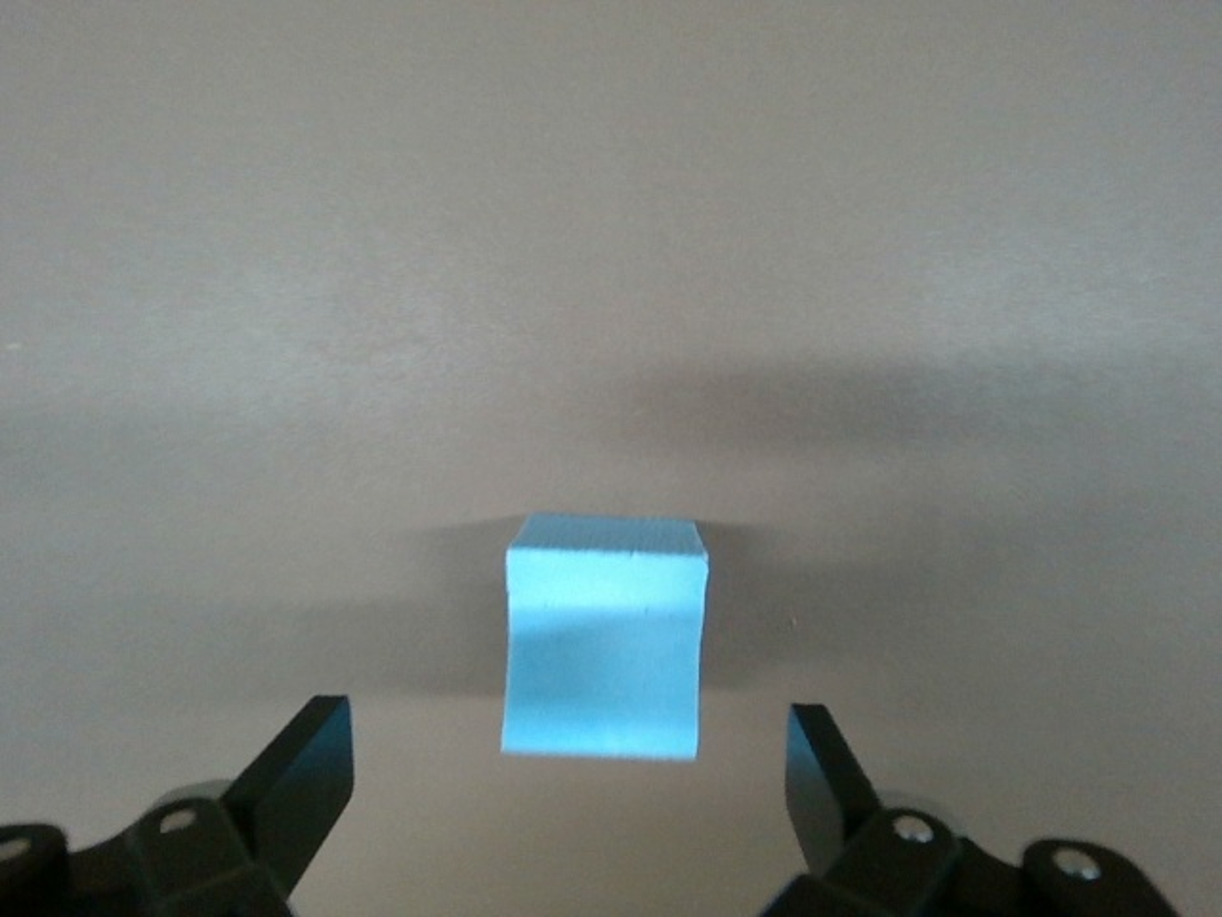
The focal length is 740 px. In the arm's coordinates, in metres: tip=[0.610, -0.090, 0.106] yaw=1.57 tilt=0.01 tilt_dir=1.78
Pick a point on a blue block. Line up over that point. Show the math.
Blue block: at (604, 591)
Spot straight below the gripper: (578, 672)
Error right in the picture ≈ 0.008 m
Error up in the picture ≈ 0.023 m
Picture right, in the arm's axes = (cos(yaw), sin(yaw)) = (cos(1.57), sin(1.57)) = (0.001, 1.000)
Picture up, in the arm's axes = (-sin(yaw), cos(yaw)) = (-1.000, 0.001)
Move = error right × picture right + error up × picture up = 0.008 × (0.001, 1.000) + 0.023 × (-1.000, 0.001) = (-0.023, 0.008) m
Goal = tip + move = (0.610, -0.090) + (-0.023, 0.008) = (0.587, -0.082) m
Length of the move = √((-0.023)² + 0.008²) = 0.024 m
Lined up to begin with (within 0.02 m)? 0.024 ≥ 0.02, so no
